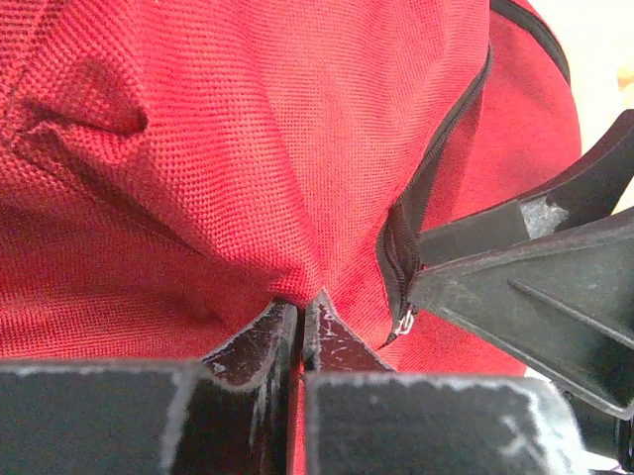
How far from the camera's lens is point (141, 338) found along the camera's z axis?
139 mm

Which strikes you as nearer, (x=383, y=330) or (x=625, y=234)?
(x=625, y=234)

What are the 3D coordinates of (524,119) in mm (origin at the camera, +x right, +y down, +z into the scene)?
(126, -72, 256)

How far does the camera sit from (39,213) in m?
0.110

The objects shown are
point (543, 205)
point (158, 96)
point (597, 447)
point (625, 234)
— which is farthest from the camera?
point (597, 447)

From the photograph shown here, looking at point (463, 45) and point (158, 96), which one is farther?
point (463, 45)

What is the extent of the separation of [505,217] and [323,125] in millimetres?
100

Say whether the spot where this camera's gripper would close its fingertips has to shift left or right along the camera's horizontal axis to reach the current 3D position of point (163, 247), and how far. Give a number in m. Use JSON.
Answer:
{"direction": "left", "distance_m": 0.042}

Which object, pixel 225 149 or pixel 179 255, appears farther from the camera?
pixel 179 255

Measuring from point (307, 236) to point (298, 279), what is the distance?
13 millimetres

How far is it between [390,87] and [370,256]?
0.070 meters

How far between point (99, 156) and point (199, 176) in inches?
0.89

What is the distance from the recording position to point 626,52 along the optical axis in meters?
0.564

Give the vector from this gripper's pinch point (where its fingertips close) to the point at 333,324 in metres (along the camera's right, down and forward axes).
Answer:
(0.008, 0.002, -0.046)

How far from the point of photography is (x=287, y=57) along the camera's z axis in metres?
0.141

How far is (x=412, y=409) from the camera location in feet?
0.105

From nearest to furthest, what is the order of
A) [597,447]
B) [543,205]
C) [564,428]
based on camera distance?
[564,428] → [543,205] → [597,447]

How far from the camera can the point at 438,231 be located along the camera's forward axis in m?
0.201

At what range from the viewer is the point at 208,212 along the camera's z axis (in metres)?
0.110

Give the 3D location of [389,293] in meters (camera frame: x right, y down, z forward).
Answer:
(0.030, 0.023, 0.174)

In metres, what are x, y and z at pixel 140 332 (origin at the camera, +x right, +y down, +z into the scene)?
(-0.057, 0.031, 0.139)

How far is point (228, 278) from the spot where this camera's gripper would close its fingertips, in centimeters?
2.9

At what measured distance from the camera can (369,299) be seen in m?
0.170

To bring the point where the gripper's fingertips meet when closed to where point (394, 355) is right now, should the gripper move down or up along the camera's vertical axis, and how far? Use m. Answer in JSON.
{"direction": "down", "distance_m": 0.039}

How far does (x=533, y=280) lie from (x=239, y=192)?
103 mm

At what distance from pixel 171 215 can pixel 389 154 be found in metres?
0.099

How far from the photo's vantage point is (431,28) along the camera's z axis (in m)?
0.182
